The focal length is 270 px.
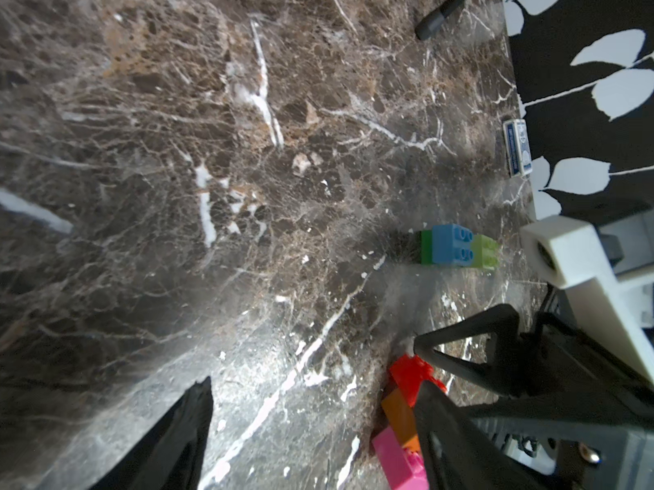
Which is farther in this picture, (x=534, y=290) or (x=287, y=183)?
(x=534, y=290)

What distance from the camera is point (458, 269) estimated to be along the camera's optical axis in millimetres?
337

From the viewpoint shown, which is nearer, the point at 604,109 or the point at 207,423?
the point at 207,423

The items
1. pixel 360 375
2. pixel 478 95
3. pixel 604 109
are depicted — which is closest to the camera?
pixel 360 375

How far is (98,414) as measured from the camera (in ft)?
0.338

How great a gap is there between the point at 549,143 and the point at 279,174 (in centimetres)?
70.5

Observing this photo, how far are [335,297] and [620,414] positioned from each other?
14.4 centimetres

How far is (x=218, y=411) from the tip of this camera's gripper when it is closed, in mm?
68

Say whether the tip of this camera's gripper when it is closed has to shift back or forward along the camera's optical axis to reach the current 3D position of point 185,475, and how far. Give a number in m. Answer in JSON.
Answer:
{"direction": "back", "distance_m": 0.018}

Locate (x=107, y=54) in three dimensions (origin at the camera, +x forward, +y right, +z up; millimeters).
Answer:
(110, -95, 77)

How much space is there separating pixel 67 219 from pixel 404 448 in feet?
0.756

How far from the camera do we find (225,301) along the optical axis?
141 millimetres

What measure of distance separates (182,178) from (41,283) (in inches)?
2.58

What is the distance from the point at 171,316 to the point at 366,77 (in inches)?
8.89

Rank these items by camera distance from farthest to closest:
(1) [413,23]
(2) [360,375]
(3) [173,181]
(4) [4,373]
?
1. (1) [413,23]
2. (2) [360,375]
3. (3) [173,181]
4. (4) [4,373]

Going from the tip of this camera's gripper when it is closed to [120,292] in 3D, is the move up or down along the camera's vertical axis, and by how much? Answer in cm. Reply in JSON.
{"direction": "up", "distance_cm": 2.9}

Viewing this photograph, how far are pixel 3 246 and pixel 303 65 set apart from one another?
0.592ft

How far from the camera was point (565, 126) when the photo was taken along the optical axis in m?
0.602

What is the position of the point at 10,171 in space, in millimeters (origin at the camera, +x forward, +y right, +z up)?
(89, -112, 24)

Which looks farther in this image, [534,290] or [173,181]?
[534,290]

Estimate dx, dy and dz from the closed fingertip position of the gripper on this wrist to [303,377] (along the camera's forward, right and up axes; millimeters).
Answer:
(76, -9, -29)

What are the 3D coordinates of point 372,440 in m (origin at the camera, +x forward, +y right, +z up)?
(0.214, 0.033, -0.138)

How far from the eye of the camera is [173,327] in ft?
0.403

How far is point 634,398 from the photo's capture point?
5.67 inches

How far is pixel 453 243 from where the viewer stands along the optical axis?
0.243m

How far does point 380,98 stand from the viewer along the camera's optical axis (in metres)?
0.248

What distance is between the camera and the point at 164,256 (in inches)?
4.79
